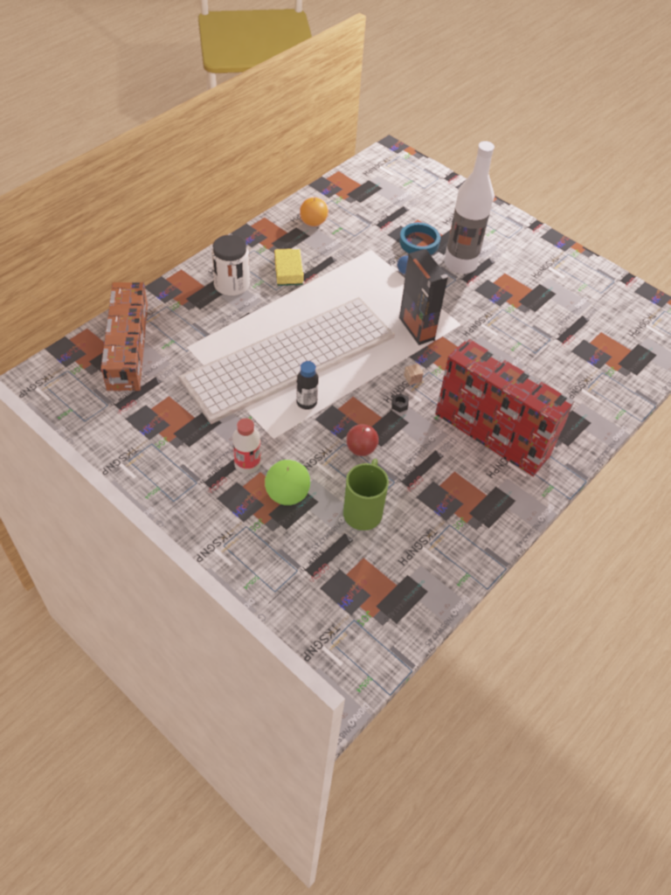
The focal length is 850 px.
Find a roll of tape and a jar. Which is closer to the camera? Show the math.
Roll of tape: at (422, 230), depth ≈ 198.5 cm
Jar: at (231, 265), depth ≈ 176.2 cm
Comparison: 176.2 < 198.5
Closer to the camera: jar
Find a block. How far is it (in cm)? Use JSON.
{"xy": [413, 374], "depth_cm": 169.5}
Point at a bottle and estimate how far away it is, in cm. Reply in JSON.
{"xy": [307, 385], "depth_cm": 160.6}
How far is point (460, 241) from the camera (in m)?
1.850
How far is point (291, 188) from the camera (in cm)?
223.8
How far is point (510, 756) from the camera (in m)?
2.210
